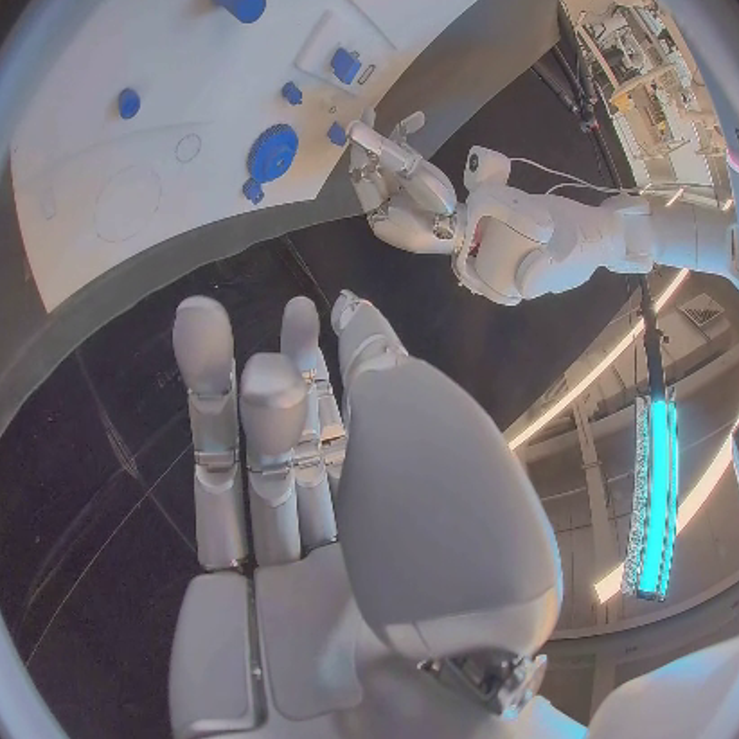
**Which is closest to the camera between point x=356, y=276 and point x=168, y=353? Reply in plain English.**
Comparing how far point x=356, y=276 and point x=168, y=353 are from the camera, the nearer is point x=168, y=353.

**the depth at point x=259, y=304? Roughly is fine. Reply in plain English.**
Relative to the camera, point x=259, y=304 sits at a depth of 32 inches.

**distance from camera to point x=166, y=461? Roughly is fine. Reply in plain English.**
In this image, the depth of point x=166, y=461 is roughly 21 inches.

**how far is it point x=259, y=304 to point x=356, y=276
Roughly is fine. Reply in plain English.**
As the crow flies, point x=259, y=304 to point x=356, y=276 is 16 inches.

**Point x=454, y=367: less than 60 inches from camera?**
yes

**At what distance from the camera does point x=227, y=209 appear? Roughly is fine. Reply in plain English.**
In camera coordinates, point x=227, y=209 has a depth of 10 inches.

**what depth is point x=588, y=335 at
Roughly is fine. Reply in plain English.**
Seen from the camera, point x=588, y=335 lies at a depth of 38 inches.

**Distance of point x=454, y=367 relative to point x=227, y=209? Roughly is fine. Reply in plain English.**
A straight line from point x=227, y=209 to point x=454, y=367 would be 40 inches long.

